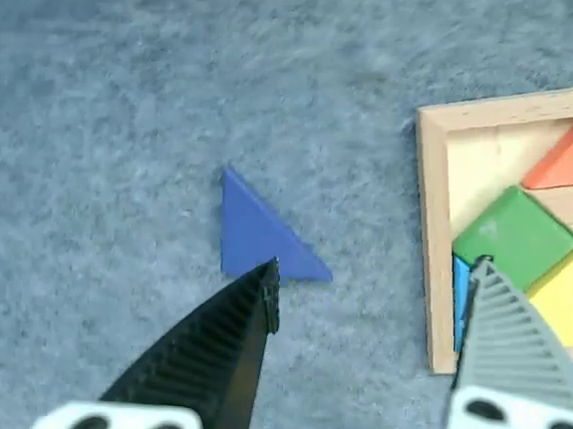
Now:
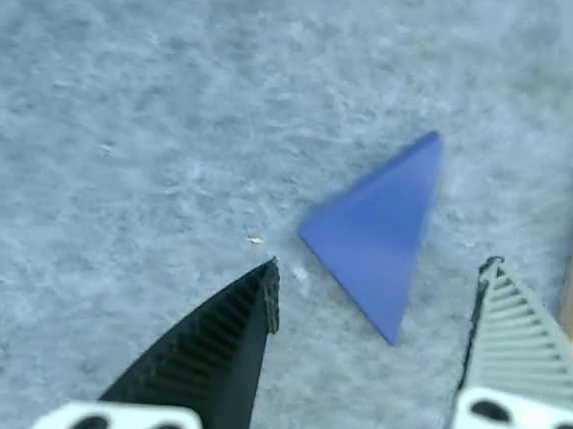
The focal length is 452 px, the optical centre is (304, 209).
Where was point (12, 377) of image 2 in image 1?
[34, 343]
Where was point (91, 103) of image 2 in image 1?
[62, 133]
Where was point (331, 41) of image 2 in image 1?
[214, 70]
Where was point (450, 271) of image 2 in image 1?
[333, 219]
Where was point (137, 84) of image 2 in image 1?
[90, 115]
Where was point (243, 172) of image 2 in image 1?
[173, 167]
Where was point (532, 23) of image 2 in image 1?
[345, 40]
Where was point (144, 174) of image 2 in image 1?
[105, 178]
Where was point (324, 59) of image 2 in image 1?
[212, 82]
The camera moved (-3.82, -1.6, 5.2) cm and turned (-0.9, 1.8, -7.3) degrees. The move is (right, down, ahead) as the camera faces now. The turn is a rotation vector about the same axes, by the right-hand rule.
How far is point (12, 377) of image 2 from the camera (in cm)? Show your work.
Same point in image 1: (34, 343)
Lens distortion: small
Without the rotation = (34, 343) rotated by (0.9, -1.8, 7.3) degrees = (1, 301)
Parallax in y = 301 - 377 = -76 px
Pixels from centre = 301 - 209 = 92 px
Depth = (focal length * move down - pixels from centre * move ahead) / parallax = (452 * (-1.6) - 92 * 5.2) / (-76) = (-723.2 - 478.4) / (-76) = -1201.6 / (-76) = 15.8 cm
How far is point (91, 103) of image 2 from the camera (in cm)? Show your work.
Same point in image 1: (62, 133)
Lens distortion: small
Without the rotation = (62, 133) rotated by (0.9, -1.8, 7.3) degrees = (55, 93)
Parallax in x = 55 - 91 = -36 px
Pixels from centre = 55 - 304 = -249 px
Depth = (focal length * move right - pixels from centre * move ahead) / parallax = (452 * (-3.82) - (-249) * 5.2) / (-36) = (-1726.64 - (-1294.8)) / (-36) = -431.84 / (-36) = 12.0 cm
